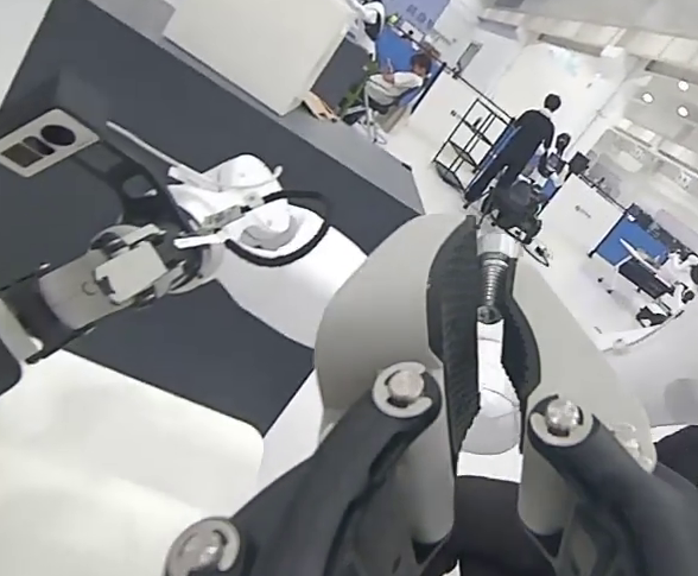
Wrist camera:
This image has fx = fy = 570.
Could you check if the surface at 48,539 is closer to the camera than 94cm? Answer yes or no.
Yes
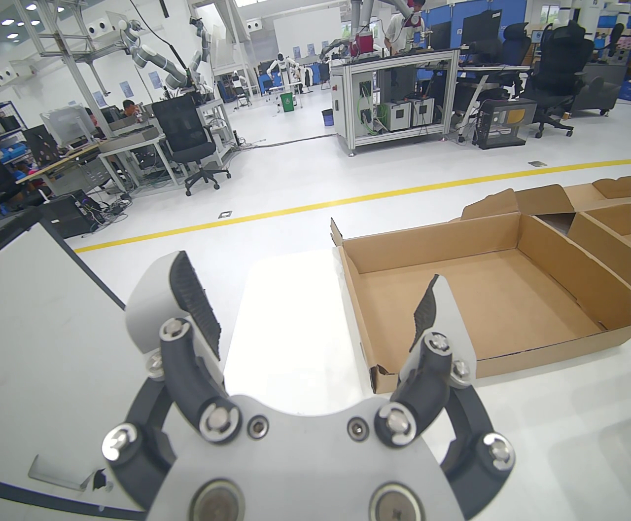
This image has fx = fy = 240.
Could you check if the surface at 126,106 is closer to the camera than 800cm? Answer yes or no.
Yes
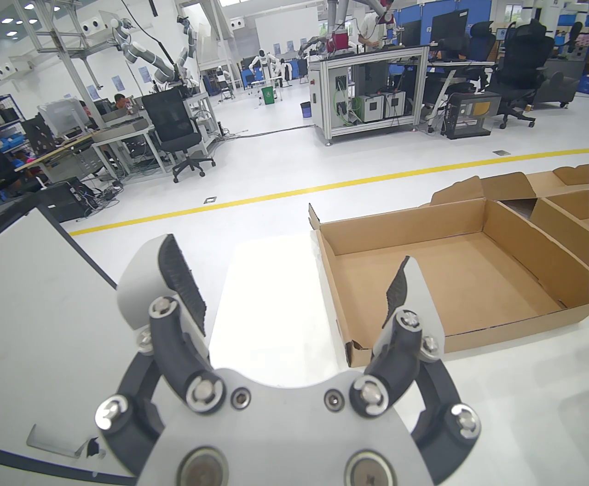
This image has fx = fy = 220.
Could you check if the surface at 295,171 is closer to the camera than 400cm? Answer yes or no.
Yes
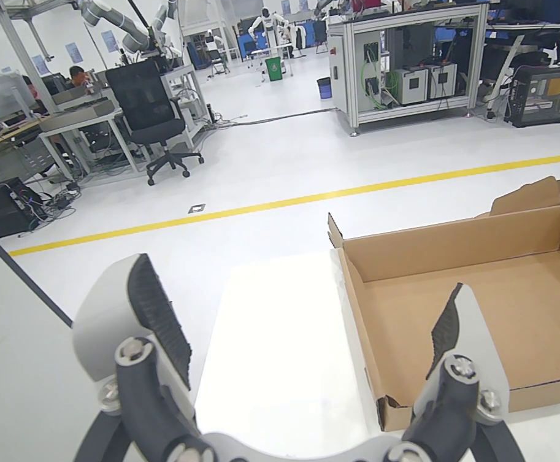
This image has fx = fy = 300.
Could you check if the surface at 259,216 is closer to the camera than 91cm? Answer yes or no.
No
